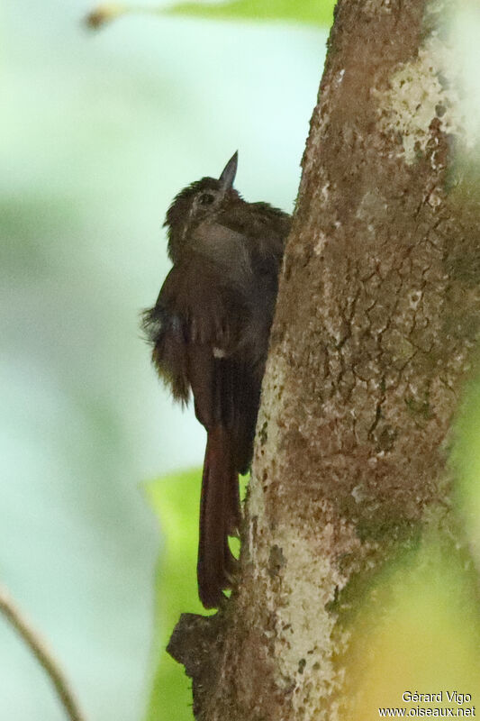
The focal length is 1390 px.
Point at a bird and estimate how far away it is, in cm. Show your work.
Location: (218, 342)
Edge pixels: (214, 606), (232, 155)
Span in pixels = √((232 - 214)² + (606 - 155)²) = 451 px
Physical span ≈ 15.5 cm
Distance = focal length × physical span / span in pixels = 1390 × 15.5 / 451 = 47.8 cm
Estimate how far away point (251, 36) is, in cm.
66.3
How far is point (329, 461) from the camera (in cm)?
36.9
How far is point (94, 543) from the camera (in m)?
0.616
